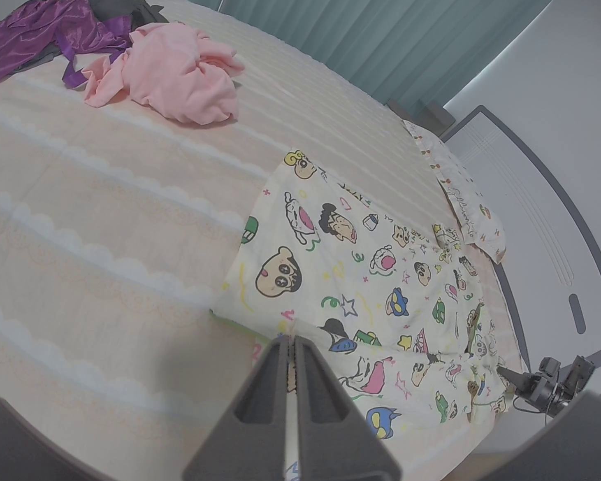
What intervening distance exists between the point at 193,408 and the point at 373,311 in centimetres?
19.8

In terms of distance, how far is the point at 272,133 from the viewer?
0.296m

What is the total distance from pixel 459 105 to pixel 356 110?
1.177m

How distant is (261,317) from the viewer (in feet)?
0.531

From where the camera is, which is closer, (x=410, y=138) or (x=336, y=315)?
(x=336, y=315)

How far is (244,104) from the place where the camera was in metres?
0.301

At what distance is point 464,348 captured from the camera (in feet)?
0.977

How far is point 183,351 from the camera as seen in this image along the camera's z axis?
0.403 feet

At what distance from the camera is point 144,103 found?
189 millimetres

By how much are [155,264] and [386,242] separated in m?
0.292

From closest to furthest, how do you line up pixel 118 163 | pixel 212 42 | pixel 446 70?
pixel 118 163
pixel 212 42
pixel 446 70

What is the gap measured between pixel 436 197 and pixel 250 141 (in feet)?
2.054

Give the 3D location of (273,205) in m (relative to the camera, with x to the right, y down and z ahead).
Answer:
(-0.029, -0.038, 0.223)

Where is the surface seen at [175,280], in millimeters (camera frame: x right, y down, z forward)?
(-92, 30, 142)

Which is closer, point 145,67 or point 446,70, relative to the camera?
point 145,67

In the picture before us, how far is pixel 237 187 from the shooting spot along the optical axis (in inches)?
8.42

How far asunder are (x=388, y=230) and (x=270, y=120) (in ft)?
0.857

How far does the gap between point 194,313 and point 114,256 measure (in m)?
0.073

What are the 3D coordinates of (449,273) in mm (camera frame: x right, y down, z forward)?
(300, 70, 380)

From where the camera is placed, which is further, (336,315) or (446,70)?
(446,70)

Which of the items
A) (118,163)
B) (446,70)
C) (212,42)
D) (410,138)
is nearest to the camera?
(118,163)

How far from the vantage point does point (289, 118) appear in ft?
1.148

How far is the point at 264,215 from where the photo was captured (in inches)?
8.31
